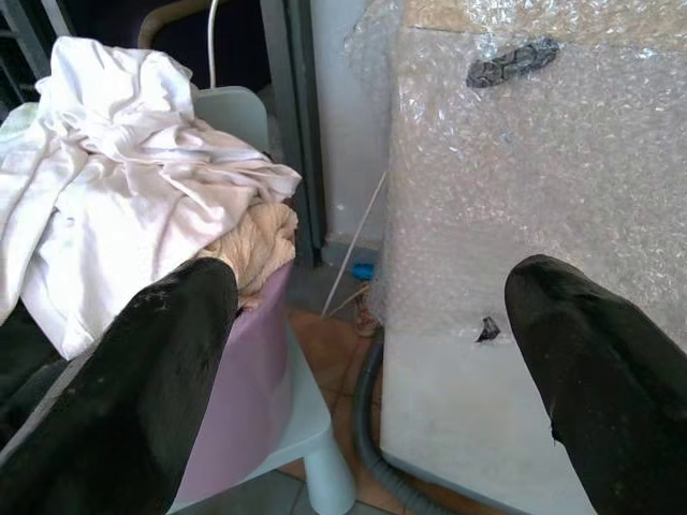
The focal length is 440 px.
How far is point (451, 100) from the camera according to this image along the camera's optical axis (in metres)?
0.297

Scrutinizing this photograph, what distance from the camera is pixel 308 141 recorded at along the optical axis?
0.975 metres

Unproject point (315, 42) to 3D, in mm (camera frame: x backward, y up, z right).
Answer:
(-888, 443, -67)

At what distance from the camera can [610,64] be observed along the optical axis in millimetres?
248

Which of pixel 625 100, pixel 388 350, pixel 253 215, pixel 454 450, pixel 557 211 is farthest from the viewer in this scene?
pixel 454 450

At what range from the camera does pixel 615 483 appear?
6.6 cm

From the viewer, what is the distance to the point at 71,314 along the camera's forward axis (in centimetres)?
28.6

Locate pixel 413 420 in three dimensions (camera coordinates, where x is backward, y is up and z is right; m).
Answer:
(-0.663, -0.251, 0.102)

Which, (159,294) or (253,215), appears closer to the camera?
(159,294)

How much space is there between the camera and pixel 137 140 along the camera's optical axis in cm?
38.9

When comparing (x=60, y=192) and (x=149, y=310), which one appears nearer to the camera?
(x=149, y=310)

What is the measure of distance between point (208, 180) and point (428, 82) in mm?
207

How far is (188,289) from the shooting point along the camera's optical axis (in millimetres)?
79

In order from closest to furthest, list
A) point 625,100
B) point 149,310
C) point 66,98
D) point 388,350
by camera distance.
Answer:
point 149,310 → point 625,100 → point 66,98 → point 388,350

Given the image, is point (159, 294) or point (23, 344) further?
point (23, 344)

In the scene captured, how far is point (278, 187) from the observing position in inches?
16.76

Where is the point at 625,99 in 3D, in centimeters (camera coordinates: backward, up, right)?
(-25.3, 9.3, 16.4)

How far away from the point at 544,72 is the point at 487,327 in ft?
0.670

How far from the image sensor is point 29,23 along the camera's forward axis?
102.8 cm

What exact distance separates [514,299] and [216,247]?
26.1 cm

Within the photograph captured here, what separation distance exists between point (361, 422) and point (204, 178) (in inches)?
26.16

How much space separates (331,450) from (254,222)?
46.4cm

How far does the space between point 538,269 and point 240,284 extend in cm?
26.6
